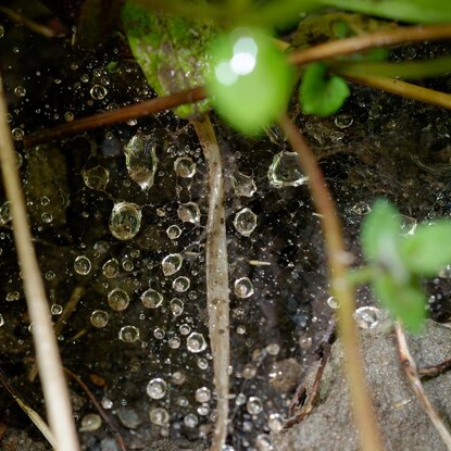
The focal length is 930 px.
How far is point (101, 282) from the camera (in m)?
0.094
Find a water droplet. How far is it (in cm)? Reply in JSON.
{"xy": [141, 161], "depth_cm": 9.3}
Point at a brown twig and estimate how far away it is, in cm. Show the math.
Location: (116, 116)
Edge pixels: (23, 140), (205, 92)
Size in the image = sqrt((205 - 23)**2 + (140 - 92)**2) = 188 px
Actual size ~ 1.7 cm
Distance from the camera = focal length * actual size / size in the image = 930 * 1.7 / 188 = 8.4 cm
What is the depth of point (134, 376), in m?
0.092
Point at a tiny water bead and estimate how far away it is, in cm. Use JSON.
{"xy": [286, 171], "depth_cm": 9.1}
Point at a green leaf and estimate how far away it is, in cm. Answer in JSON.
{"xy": [249, 79], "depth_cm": 6.8}
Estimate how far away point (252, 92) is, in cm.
6.7
